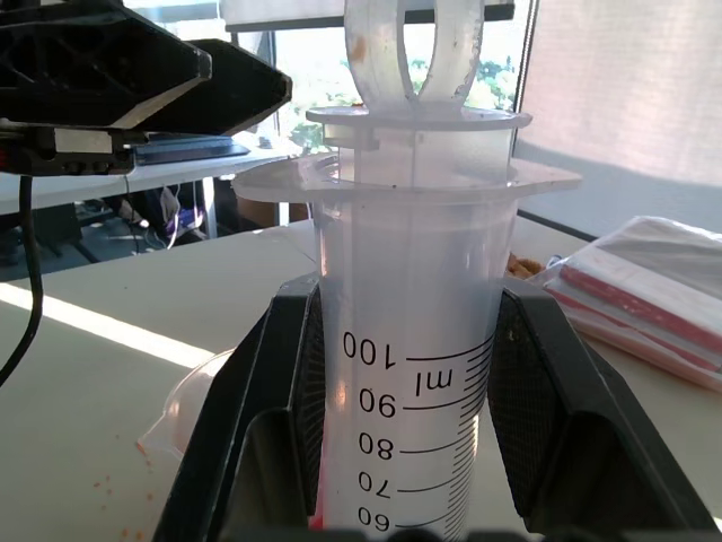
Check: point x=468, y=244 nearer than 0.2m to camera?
yep

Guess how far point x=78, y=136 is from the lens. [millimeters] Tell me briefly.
Point x=78, y=136 is at a depth of 142mm.

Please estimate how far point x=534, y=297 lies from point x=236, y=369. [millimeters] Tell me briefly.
Going straight from point x=534, y=297 to point x=236, y=369 covers 54mm.

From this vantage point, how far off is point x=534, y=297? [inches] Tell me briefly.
The distance between the lens and point x=534, y=297 is 3.2in.

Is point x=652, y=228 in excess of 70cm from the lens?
nope

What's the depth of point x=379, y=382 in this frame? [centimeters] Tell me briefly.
Seen from the camera, point x=379, y=382 lies at a depth of 8.1cm.

